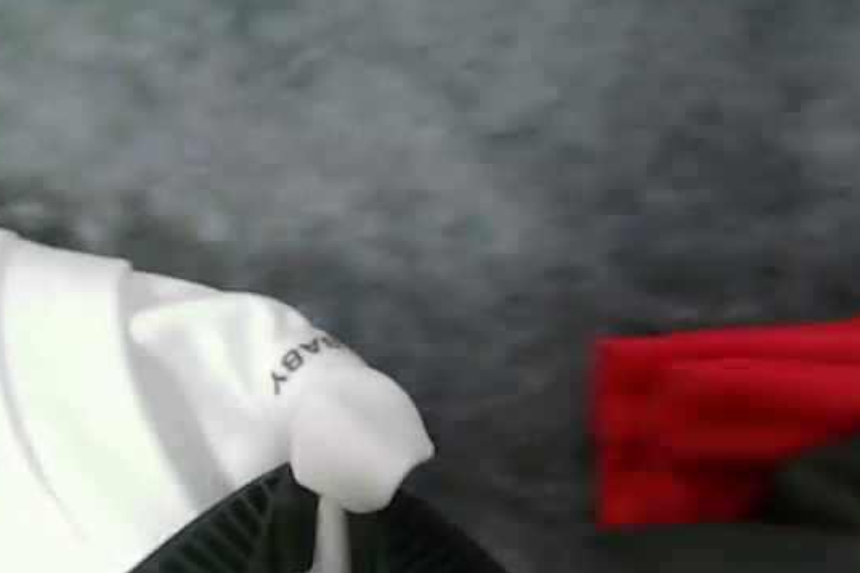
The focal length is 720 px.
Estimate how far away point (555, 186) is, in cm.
13.2
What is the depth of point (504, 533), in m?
0.14
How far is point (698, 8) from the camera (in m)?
0.13
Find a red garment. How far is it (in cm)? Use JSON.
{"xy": [718, 408], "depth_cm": 10.9}
